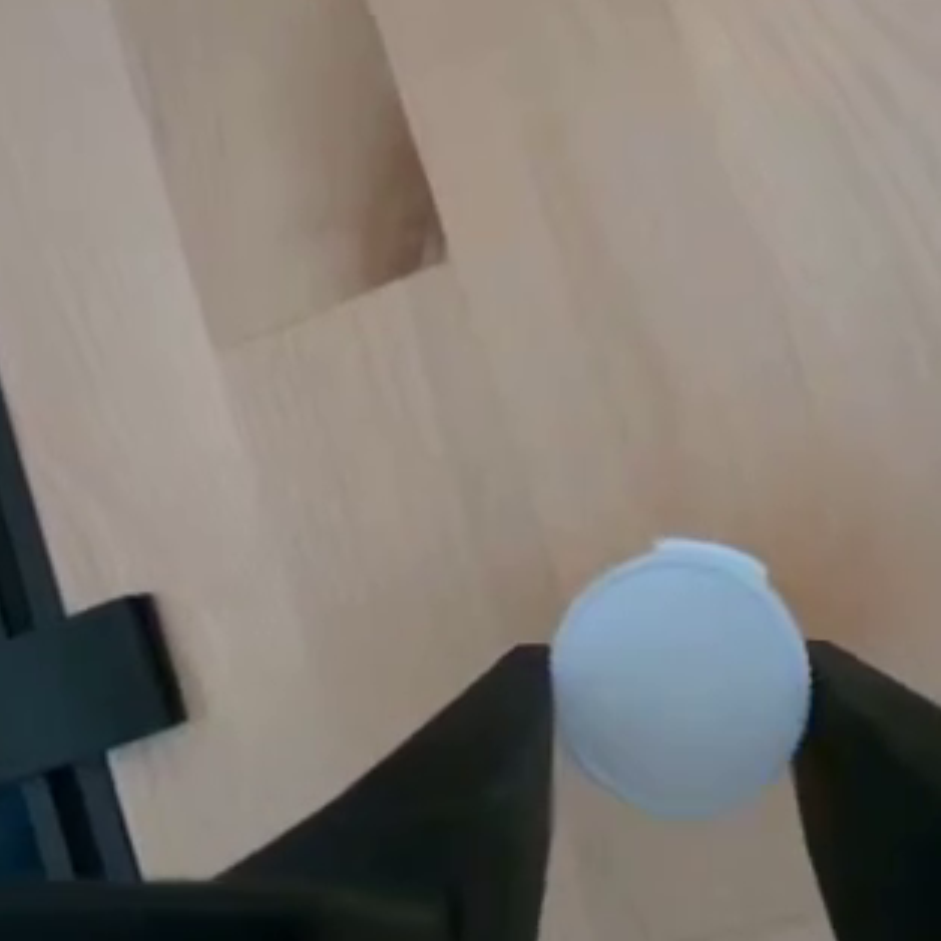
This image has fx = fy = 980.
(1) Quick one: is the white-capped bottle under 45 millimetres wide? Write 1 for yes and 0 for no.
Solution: 1
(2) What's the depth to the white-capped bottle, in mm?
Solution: 97 millimetres.
